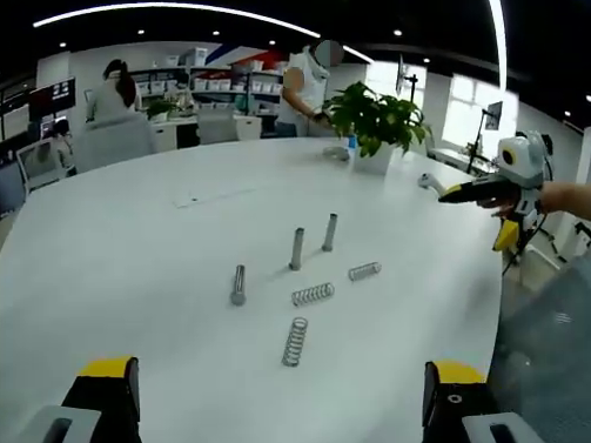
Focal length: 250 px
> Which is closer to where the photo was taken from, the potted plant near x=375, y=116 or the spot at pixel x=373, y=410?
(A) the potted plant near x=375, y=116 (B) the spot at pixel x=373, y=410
B
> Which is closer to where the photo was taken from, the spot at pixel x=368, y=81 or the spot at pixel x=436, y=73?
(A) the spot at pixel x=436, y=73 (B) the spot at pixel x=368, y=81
A
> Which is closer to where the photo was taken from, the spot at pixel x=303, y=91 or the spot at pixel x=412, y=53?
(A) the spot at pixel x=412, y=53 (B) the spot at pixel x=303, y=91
B
